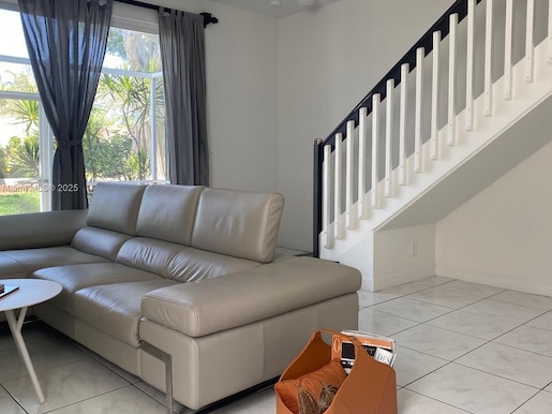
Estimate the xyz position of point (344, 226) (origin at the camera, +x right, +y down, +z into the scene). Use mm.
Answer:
(576, 165, 4270)

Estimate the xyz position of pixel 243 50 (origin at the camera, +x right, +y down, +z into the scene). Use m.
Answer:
(-0.35, -1.72, 5.54)

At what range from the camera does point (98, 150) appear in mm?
4675

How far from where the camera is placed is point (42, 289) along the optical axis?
101 inches

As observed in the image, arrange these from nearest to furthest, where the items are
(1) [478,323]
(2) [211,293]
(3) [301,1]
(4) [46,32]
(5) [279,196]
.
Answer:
(2) [211,293]
(5) [279,196]
(1) [478,323]
(4) [46,32]
(3) [301,1]

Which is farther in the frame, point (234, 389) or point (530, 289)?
point (530, 289)

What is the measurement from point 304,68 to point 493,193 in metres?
2.47

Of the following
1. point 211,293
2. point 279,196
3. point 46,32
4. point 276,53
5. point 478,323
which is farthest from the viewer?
point 276,53

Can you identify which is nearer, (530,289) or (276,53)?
(530,289)

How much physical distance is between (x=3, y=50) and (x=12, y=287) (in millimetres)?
2429

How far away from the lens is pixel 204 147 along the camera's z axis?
5134 mm

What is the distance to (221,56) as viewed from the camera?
534cm

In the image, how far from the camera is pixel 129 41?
190 inches

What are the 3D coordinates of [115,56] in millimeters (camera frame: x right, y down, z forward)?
(-1510, -1416, 4754)

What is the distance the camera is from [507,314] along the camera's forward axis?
355 centimetres

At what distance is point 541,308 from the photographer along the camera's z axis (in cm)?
370

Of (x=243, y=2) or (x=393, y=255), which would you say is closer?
(x=393, y=255)

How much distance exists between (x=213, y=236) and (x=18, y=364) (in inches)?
49.0

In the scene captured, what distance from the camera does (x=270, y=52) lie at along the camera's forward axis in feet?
19.0

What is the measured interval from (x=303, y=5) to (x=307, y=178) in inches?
71.9

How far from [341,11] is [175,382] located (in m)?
4.25

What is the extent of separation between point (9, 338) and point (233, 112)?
3180 mm

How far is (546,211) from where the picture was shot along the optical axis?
399 centimetres
